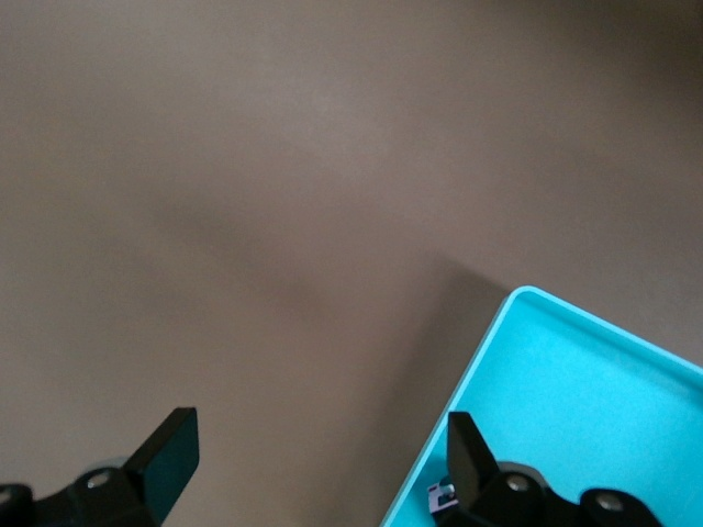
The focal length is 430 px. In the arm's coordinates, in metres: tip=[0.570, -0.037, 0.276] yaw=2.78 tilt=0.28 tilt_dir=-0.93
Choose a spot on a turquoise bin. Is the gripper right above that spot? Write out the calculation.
Turquoise bin: at (575, 400)
Where the gripper would land: (405, 332)
Gap right in the image ≈ 0.155 m
Gap up in the image ≈ -0.060 m
Image right, in the arm's axes = (cos(yaw), sin(yaw)) = (cos(2.78), sin(2.78)) = (-0.935, 0.354)
Image up, in the arm's axes = (-sin(yaw), cos(yaw)) = (-0.354, -0.935)
Move = gap right × image right + gap up × image up = 0.155 × (-0.935, 0.354) + (-0.060) × (-0.354, -0.935) = (-0.124, 0.111) m
Goal = tip + move = (0.570, -0.037) + (-0.124, 0.111) = (0.446, 0.074) m
Distance to move = √((-0.124)² + 0.111²) = 0.166 m
Lined up (within 0.02 m)? 0.166 ≥ 0.02, so no
